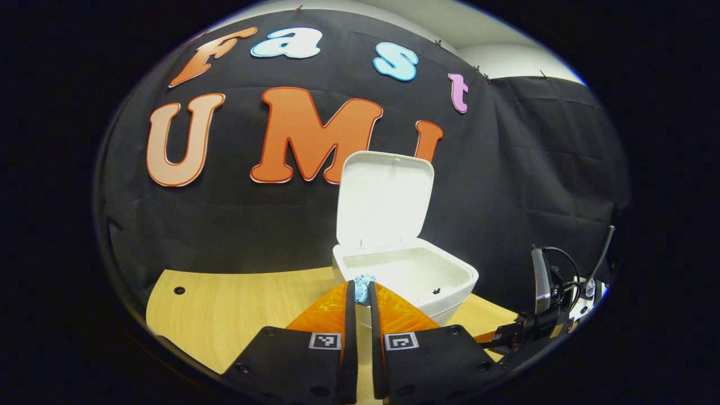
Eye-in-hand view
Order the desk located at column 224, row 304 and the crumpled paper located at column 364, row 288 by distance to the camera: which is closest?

crumpled paper

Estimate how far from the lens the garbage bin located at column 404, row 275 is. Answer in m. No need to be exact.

0.43

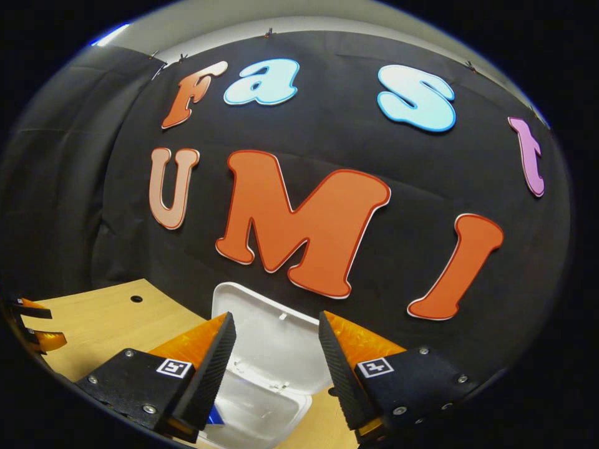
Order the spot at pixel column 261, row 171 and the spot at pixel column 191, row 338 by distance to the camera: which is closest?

spot at pixel column 191, row 338

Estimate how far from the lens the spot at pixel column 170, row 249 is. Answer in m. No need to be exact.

0.57

